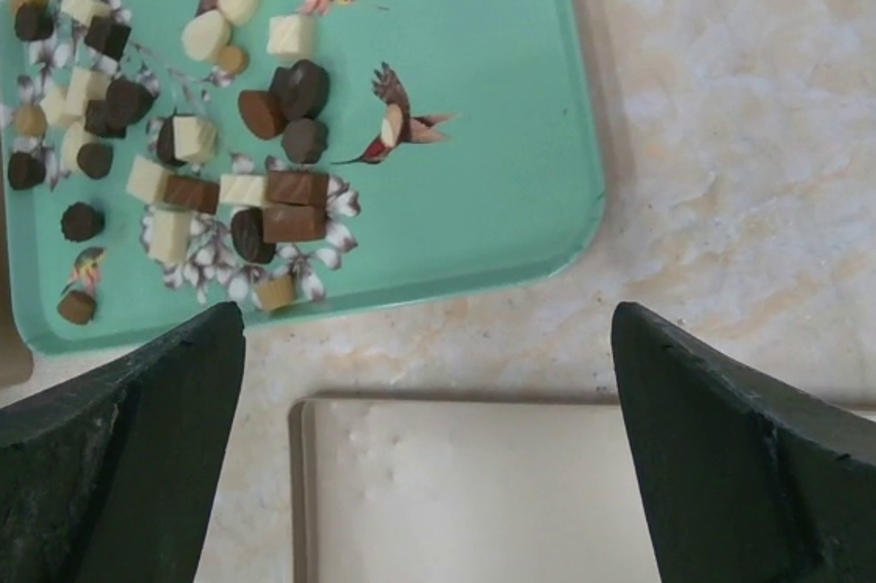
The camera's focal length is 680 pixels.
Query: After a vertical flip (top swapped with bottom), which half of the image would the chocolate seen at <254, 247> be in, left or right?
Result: left
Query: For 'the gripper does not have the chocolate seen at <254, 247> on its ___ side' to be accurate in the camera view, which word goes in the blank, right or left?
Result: right
